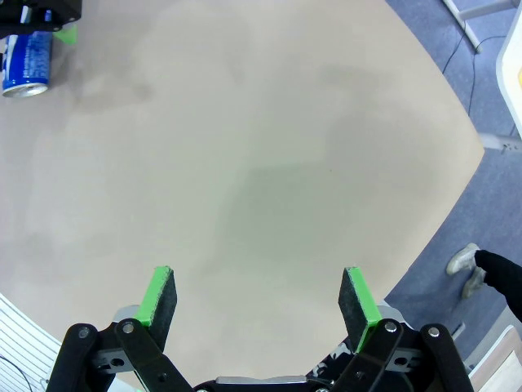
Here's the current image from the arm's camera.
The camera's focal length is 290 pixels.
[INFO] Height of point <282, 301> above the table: 0.0 inches.
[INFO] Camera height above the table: 11.4 inches.
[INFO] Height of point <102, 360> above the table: 8.5 inches.
